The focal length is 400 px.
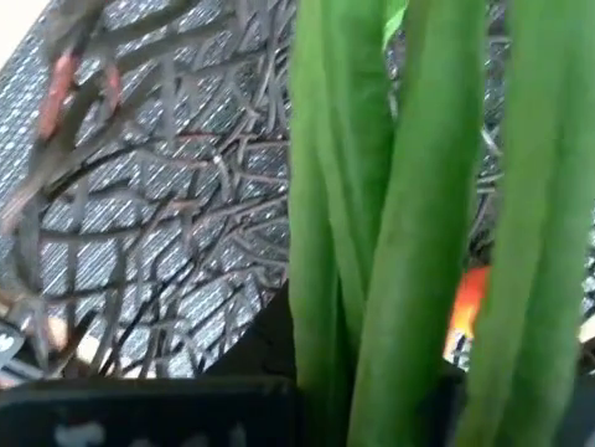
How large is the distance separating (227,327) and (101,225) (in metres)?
0.101

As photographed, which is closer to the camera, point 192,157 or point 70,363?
point 192,157

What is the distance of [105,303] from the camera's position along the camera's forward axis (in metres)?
0.226

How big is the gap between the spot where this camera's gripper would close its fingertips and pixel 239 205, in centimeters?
11.1

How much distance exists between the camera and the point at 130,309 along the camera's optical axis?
0.756ft

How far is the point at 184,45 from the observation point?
0.560ft

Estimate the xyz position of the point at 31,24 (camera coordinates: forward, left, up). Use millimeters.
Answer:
(159, 111, 83)

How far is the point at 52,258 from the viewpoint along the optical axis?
211 millimetres

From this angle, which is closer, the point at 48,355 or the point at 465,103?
the point at 465,103

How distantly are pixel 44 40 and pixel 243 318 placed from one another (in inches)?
7.13

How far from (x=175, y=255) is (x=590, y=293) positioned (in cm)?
26.5

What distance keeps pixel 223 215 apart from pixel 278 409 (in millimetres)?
184

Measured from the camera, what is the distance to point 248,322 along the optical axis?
0.836ft

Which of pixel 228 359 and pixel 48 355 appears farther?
pixel 48 355

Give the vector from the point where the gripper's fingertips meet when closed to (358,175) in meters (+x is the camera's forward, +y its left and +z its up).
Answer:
(-0.042, -0.006, 0.026)

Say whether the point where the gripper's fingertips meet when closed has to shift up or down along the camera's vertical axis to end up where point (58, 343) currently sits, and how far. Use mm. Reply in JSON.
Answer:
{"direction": "down", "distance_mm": 52}

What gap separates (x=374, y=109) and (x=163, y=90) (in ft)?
0.460

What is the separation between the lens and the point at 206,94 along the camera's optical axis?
18.3 cm

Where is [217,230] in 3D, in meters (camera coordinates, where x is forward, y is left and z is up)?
(0.218, 0.044, -0.004)

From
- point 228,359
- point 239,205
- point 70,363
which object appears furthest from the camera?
point 70,363

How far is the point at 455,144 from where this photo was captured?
2.45 inches

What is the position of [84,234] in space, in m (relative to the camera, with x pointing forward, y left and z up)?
(0.209, 0.115, -0.006)

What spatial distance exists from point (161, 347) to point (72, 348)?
5.2cm

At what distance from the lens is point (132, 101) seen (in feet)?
0.588

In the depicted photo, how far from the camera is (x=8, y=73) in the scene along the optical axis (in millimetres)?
167

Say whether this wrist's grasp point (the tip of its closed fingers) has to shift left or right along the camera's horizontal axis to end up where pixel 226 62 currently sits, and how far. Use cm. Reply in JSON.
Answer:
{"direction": "left", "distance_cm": 3.6}

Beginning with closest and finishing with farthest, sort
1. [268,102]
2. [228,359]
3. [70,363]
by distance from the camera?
[228,359] → [268,102] → [70,363]
